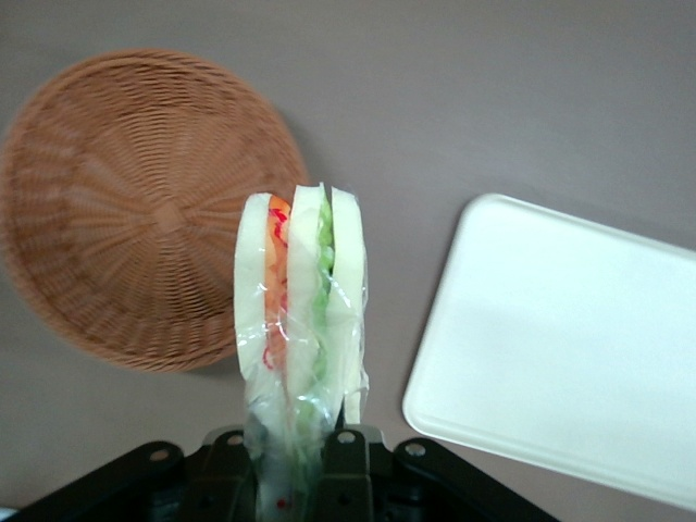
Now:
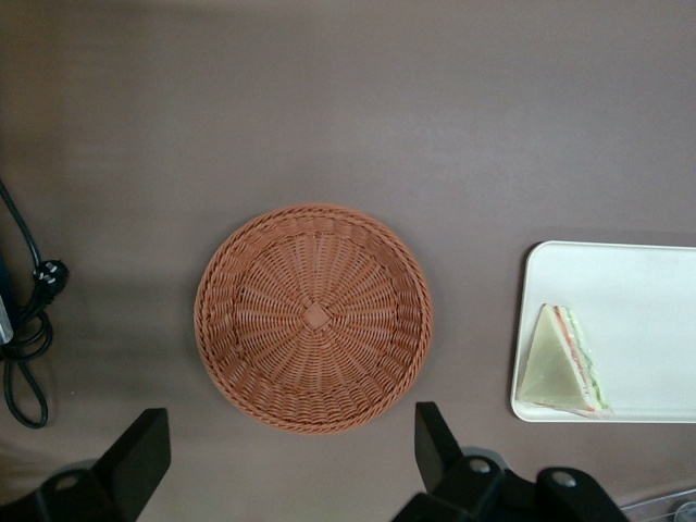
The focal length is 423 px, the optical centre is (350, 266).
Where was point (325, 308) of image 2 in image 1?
[183, 208]
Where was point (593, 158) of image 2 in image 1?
[585, 100]
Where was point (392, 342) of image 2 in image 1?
hidden
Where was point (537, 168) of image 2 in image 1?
[506, 95]
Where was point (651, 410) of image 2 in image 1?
[591, 464]
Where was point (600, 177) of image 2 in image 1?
[590, 130]
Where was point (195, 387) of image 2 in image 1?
[4, 273]
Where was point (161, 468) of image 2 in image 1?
on the gripper
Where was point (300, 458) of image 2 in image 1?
[118, 400]
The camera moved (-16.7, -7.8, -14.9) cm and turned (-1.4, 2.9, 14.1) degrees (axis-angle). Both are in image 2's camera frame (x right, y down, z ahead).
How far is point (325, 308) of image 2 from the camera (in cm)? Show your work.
In image 1: (183, 208)
Lens distortion: small
Corrected for the turn = (183, 208) rotated by (1.4, -2.9, -14.1) degrees = (147, 242)
Disparity in x = 147 - 325 = -178 px
Pixels from centre = 147 - 350 = -203 px
Depth = (focal length · move right - pixels from centre · move ahead) / disparity = (423 · (-16.7) - (-203) · (-14.9)) / (-178) = (-7064.1 - 3024.7) / (-178) = -10088.8 / (-178) = 56.7 cm
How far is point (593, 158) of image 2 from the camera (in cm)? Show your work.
In image 1: (585, 100)
Lens distortion: small
Corrected for the turn = (585, 100) rotated by (1.4, -2.9, -14.1) degrees = (513, 43)
Disparity in y = 43 - 158 = -115 px
Pixels from centre = 43 - 266 = -223 px
Depth = (focal length · move down - pixels from centre · move ahead) / disparity = (423 · (-7.8) - (-223) · (-14.9)) / (-115) = (-3299.4 - 3322.7) / (-115) = -6622.1 / (-115) = 57.6 cm
